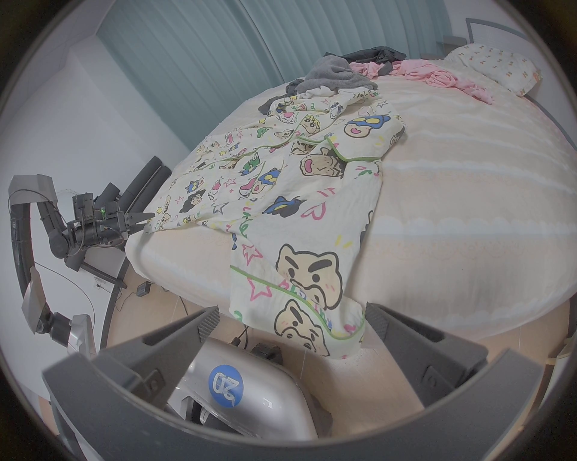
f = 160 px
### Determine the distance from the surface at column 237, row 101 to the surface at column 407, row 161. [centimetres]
189.3cm

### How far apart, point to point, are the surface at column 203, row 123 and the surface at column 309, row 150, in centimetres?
215.8cm

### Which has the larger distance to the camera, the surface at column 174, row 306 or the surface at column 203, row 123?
the surface at column 203, row 123

